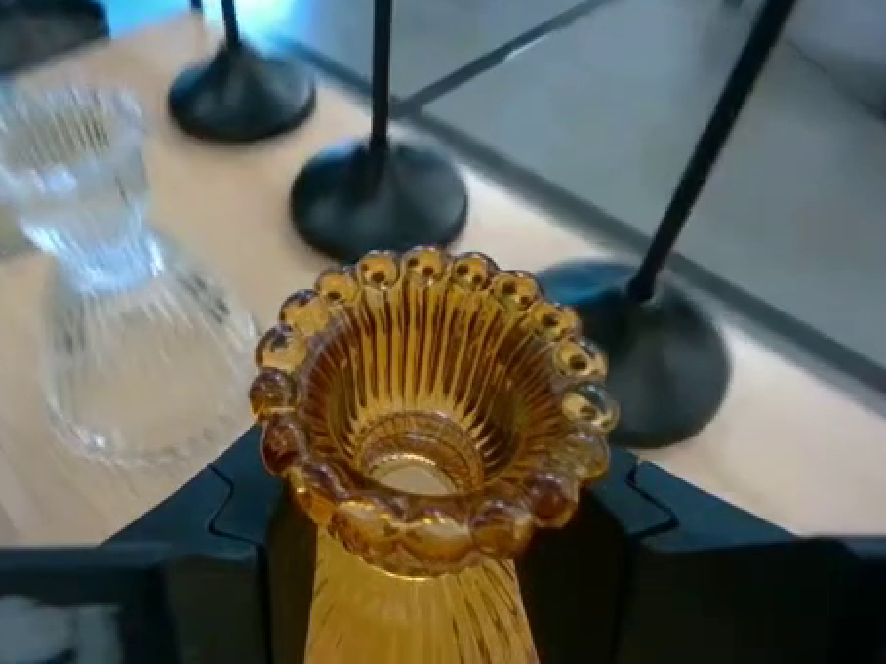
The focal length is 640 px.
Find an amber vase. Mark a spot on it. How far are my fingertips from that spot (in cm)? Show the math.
Where the fingertips would meet: pixel (417, 422), depth: about 10.9 cm
Amber vase: pixel (434, 407), depth: about 9.7 cm
Ahead = object depth - fingertip depth = 9.7 - 10.9 = -1.2 cm
Right of the fingertips: about 0.1 cm
Down from the fingertips: about -0.4 cm
Distance = sqrt(ahead^2 + right^2 + down^2) = sqrt((-1.2)^2 + 0.1^2 + (-0.4)^2) = 1.3 cm
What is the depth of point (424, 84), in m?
2.113
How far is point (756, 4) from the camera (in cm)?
240.0
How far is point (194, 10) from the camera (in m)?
0.356
